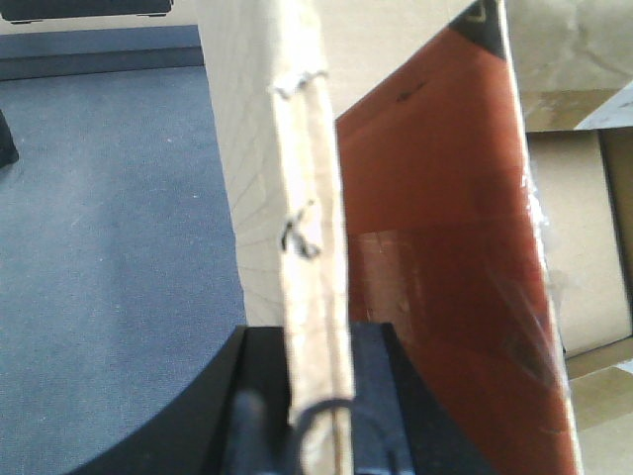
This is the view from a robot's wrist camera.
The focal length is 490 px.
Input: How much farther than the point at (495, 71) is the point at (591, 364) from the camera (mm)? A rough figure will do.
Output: Approximately 164 mm.
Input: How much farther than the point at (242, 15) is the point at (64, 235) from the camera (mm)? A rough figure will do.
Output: Approximately 496 mm.
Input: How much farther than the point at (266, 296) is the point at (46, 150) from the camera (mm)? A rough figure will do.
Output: Approximately 527 mm.
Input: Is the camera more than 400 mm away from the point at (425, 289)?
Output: No.
